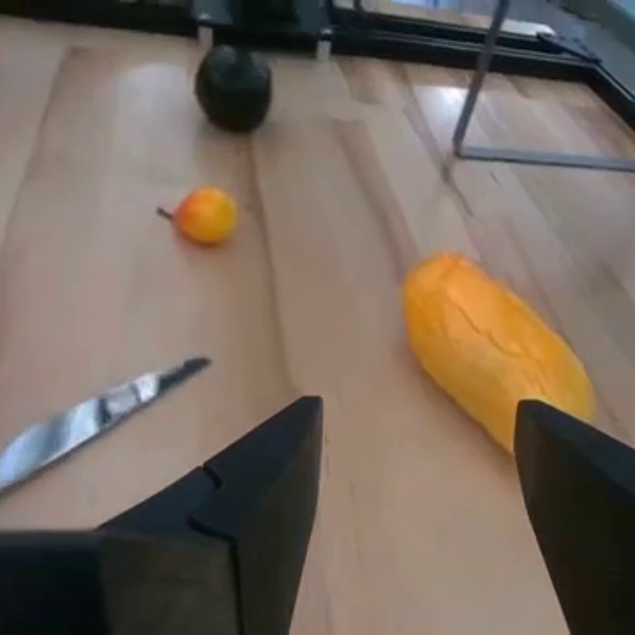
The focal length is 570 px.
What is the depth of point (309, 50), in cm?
54.0
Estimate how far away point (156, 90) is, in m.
0.44
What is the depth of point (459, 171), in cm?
44.6
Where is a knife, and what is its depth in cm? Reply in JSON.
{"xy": [60, 434], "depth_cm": 22.9}
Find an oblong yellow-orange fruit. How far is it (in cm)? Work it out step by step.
Pixel: (496, 358)
Endpoints: (450, 395), (534, 312)
Apparent size = √((534 − 450)² + (395 − 312)²) = 118 px
Physical size ≈ 5.4 cm
Depth = focal length × physical size ÷ apparent size = 570 × 5.4 ÷ 118 = 26.1 cm
